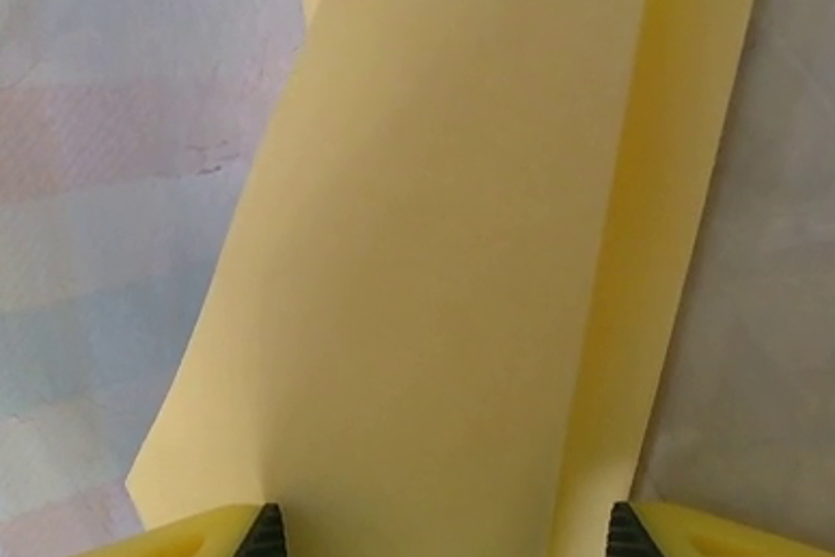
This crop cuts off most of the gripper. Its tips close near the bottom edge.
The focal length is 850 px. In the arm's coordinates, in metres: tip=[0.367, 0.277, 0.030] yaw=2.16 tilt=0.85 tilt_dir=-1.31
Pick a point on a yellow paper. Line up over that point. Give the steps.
Yellow paper: at (378, 378)
Spot straight below the gripper: (458, 538)
Offset right in the image ≈ -0.007 m
Offset up in the image ≈ 0.018 m
Image right, in the arm's axes = (cos(yaw), sin(yaw)) = (cos(2.16), sin(2.16)) = (-0.556, 0.831)
Image up, in the arm's axes = (-sin(yaw), cos(yaw)) = (-0.831, -0.556)
Move = offset right × image right + offset up × image up = -0.007 × (-0.556, 0.831) + 0.018 × (-0.831, -0.556) = (-0.011, -0.016) m
Target = tip + move = (0.367, 0.277) + (-0.011, -0.016) = (0.356, 0.261) m
Length of the move = √((-0.011)² + (-0.016)²) = 0.019 m
Already lined up (within 0.02 m)? 0.019 < 0.02, so yes
